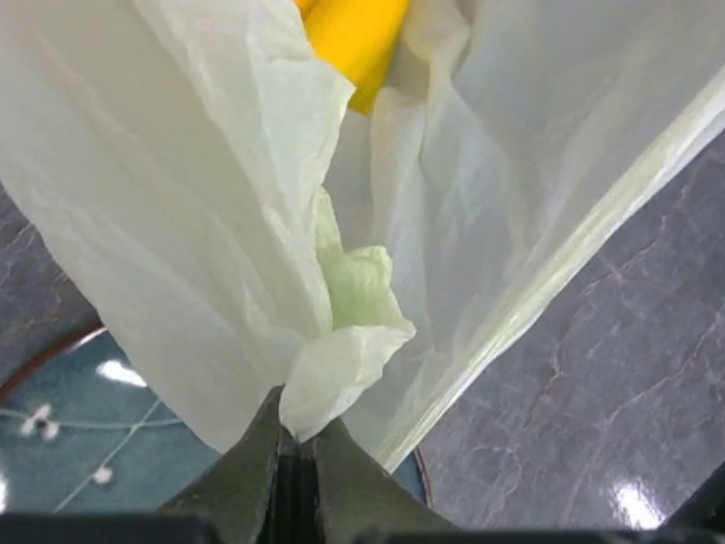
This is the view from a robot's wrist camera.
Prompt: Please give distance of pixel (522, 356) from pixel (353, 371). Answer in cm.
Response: ~25.6 cm

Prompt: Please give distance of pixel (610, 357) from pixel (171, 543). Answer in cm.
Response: ~38.4 cm

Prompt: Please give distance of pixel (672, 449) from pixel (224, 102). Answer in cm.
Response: ~35.2 cm

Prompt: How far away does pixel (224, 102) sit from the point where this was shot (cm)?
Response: ~15.9 cm

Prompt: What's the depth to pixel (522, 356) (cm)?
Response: ~35.9 cm

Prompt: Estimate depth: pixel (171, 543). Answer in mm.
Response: ~32 mm

